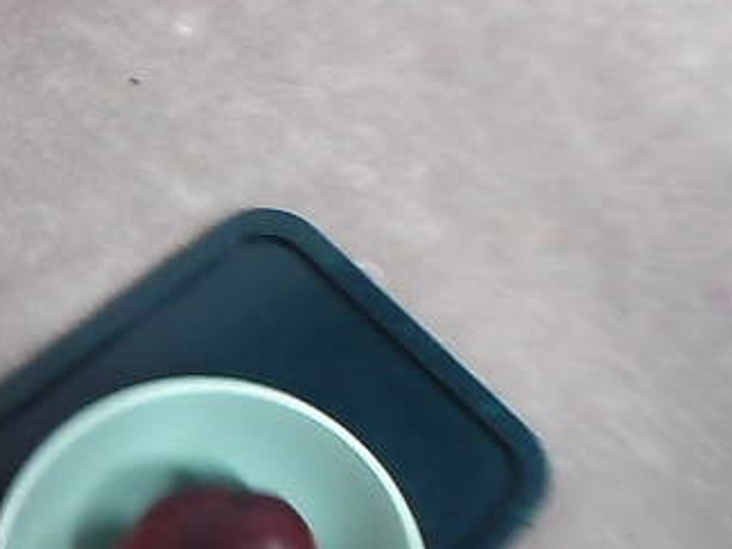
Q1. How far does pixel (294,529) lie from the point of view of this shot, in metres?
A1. 0.296 m or so.

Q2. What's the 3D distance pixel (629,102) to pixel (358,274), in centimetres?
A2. roughly 19.2 cm

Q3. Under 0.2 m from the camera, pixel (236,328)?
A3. No

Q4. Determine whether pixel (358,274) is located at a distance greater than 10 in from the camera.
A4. Yes

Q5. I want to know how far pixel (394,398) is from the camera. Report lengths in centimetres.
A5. The camera is 38.7 cm from pixel (394,398).

